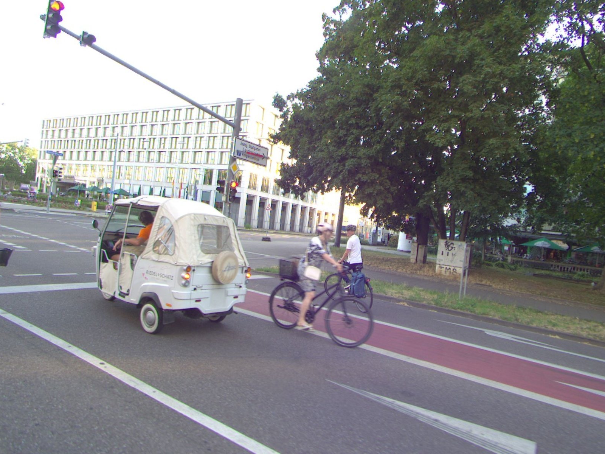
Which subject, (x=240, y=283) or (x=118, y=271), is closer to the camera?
(x=240, y=283)

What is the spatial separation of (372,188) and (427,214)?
4.81m

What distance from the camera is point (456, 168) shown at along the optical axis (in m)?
13.2

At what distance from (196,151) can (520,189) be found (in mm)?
69905

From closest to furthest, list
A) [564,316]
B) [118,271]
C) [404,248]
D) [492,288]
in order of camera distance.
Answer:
[118,271] < [564,316] < [492,288] < [404,248]

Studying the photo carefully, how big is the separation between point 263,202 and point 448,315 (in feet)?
226

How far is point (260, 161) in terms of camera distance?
52.4ft

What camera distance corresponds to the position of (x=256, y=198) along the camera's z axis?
72655 mm

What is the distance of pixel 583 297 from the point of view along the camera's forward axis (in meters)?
13.7

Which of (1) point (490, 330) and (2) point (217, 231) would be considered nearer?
(2) point (217, 231)

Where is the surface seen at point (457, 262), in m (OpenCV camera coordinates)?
(6.69, 1.48, 15.98)

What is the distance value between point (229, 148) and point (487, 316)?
6756cm

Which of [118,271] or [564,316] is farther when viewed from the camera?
[564,316]

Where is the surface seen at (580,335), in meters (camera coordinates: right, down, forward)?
(6.27, 2.35, 8.26)

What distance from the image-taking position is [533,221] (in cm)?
3384

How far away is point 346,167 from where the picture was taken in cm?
1422

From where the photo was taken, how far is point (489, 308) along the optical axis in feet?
32.6

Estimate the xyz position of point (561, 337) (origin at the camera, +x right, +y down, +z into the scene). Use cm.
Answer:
(585, 239, 827)

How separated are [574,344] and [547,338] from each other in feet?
1.63

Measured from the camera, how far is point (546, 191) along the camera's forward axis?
17.4 metres

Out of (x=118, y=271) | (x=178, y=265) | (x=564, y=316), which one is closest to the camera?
(x=178, y=265)

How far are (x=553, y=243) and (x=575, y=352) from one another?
116ft

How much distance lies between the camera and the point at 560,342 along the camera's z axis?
7837 mm
